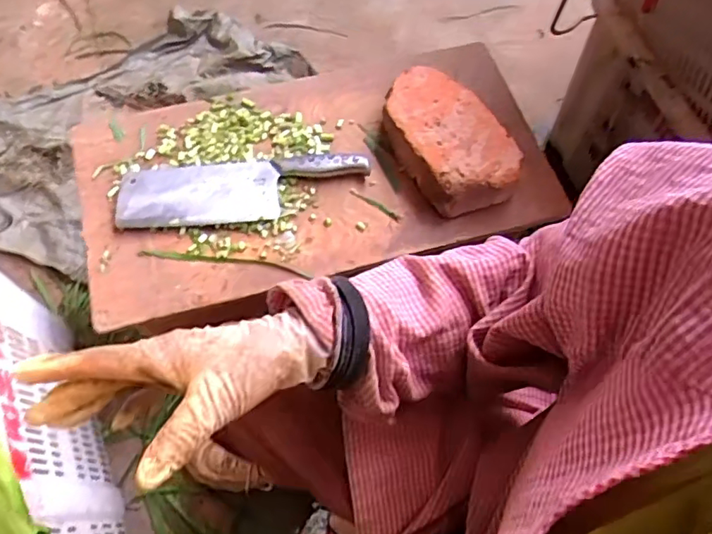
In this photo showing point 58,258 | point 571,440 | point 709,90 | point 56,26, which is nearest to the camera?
point 571,440

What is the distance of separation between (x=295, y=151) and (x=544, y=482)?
0.545 metres

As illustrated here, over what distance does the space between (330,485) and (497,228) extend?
37.8cm

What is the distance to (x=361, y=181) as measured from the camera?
2.292 feet

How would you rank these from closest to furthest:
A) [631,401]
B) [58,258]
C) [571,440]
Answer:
[631,401]
[571,440]
[58,258]

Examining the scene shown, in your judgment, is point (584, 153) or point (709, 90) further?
point (584, 153)

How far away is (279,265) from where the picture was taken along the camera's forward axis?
2.144 ft

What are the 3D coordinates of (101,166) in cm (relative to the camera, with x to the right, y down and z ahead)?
(-32.9, -13.0, 70.7)

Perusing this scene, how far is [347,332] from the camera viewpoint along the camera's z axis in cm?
33.3

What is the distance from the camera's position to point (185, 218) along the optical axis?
662mm

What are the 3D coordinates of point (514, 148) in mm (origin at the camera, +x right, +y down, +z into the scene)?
(192, -143, 662)

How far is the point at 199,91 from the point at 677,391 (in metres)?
1.104

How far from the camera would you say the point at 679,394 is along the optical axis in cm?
21.4

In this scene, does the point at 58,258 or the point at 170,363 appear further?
the point at 58,258

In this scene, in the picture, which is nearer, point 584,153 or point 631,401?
point 631,401

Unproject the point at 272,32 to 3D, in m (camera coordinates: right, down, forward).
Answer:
(-0.190, -0.535, 1.250)

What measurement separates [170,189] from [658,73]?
2.149 ft

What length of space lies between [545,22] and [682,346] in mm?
1288

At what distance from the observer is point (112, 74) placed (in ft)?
3.850

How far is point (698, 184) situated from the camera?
229mm

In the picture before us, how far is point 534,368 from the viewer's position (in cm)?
34.5

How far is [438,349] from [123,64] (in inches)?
43.34

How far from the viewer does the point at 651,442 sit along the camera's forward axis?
218mm
